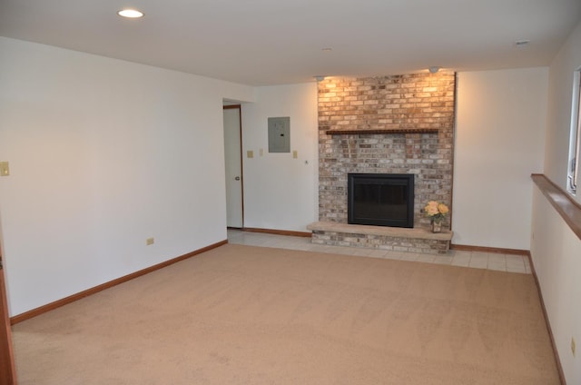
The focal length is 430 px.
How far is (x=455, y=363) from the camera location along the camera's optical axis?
2.90 meters

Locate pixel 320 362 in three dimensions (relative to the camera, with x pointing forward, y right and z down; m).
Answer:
(2.94, 0.21, 1.17)

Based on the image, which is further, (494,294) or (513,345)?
(494,294)

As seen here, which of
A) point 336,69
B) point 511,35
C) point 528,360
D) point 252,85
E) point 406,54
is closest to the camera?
point 528,360

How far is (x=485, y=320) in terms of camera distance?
3590mm

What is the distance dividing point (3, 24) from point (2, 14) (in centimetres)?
30

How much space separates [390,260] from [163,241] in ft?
9.39

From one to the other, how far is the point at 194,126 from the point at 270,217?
2.19m

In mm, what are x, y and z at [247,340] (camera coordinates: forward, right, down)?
(3287, -332, 1134)

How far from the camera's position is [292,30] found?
11.0 feet

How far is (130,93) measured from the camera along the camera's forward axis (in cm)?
468

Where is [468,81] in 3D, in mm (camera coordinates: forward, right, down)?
(5641, 2354, -1467)

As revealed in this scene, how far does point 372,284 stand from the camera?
14.9 ft

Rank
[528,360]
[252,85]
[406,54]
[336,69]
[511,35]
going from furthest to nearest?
[252,85] → [336,69] → [406,54] → [511,35] → [528,360]

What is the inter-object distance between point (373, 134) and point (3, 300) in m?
5.00

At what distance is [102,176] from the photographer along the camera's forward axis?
14.4 ft

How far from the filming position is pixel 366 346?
3.16 metres

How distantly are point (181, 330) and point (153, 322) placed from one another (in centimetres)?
31

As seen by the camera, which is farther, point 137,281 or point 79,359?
point 137,281

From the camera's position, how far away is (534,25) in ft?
10.9

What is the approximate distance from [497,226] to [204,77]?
4.40 m

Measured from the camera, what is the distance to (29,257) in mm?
3730
